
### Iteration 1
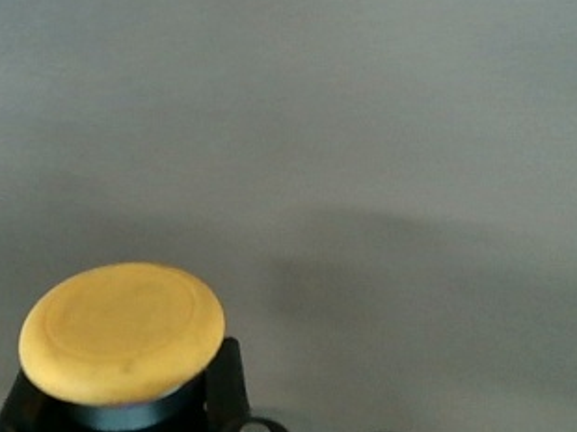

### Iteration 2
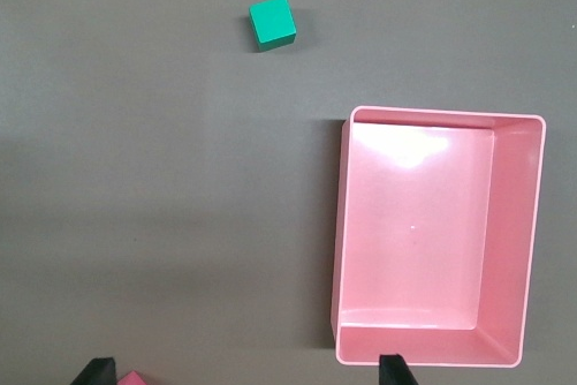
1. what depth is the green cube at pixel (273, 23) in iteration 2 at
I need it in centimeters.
Looks like 56.1 cm.
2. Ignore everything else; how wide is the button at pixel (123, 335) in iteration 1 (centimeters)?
It measures about 3.8 cm.
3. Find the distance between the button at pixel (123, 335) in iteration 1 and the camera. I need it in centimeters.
About 13.1 cm from the camera.
